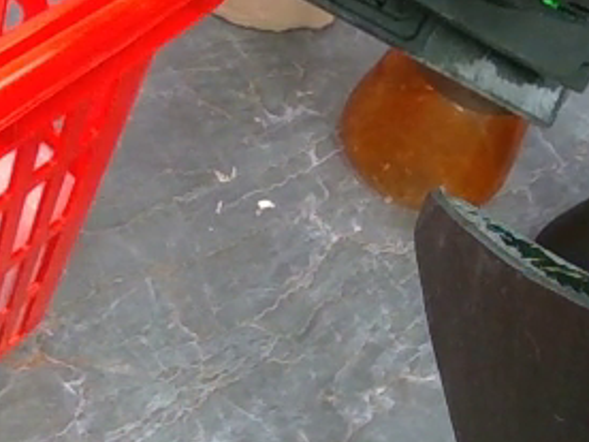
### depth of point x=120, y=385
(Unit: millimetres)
Somewhere near 391 millimetres.

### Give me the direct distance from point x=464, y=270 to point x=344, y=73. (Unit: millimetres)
About 391 millimetres apart.

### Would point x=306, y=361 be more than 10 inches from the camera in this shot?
Yes.

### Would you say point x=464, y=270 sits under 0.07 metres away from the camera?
No.

